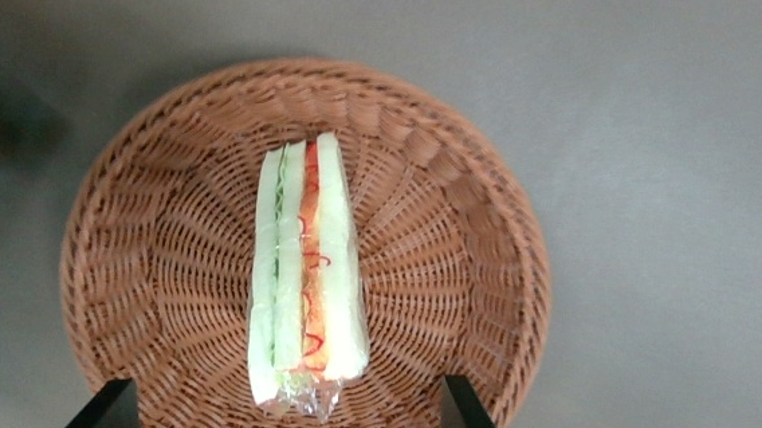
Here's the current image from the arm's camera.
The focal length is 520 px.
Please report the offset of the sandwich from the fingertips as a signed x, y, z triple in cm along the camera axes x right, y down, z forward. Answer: [-1.3, -2.2, 9.7]
